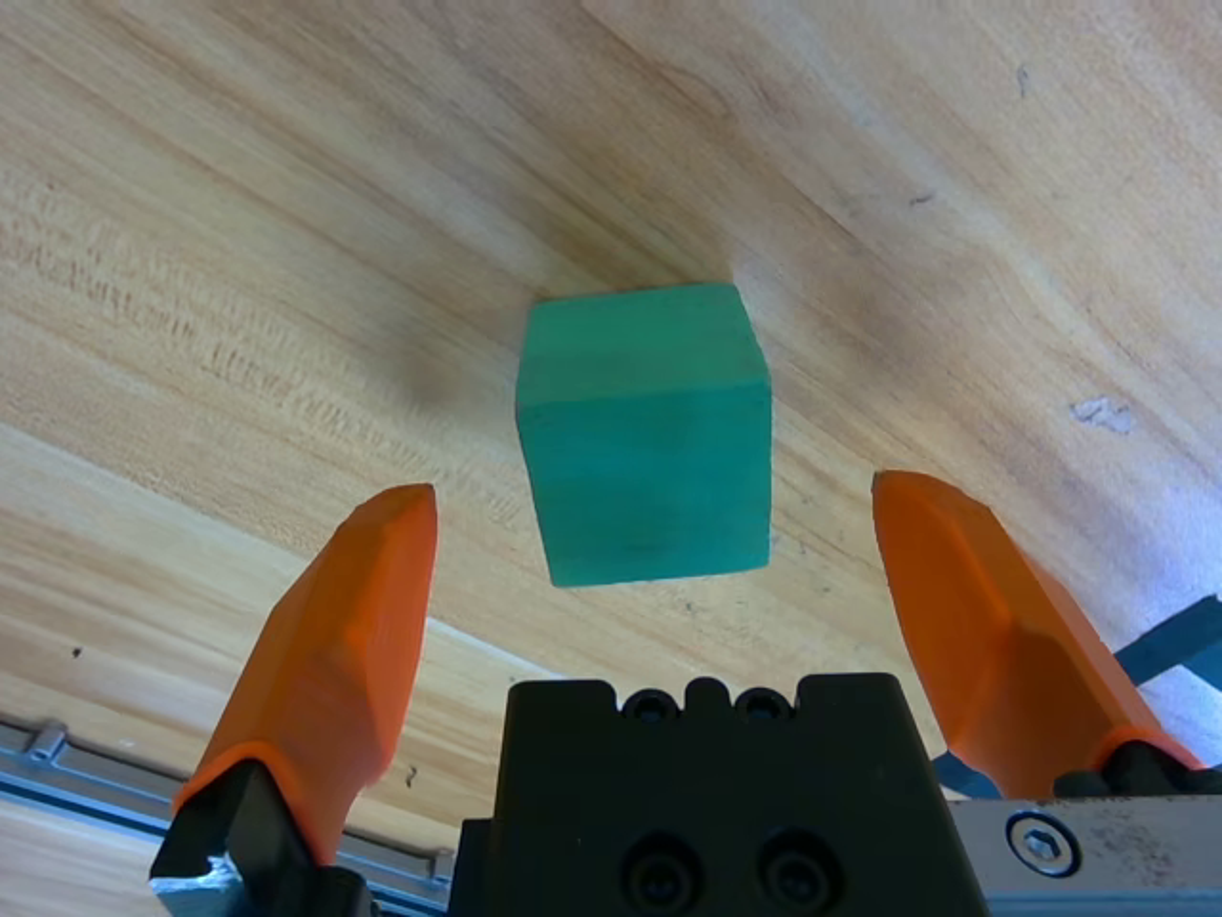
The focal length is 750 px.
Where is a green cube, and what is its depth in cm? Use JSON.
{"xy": [644, 430], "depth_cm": 11.9}
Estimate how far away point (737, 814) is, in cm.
6.5
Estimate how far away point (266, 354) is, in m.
0.155
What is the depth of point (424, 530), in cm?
12.8
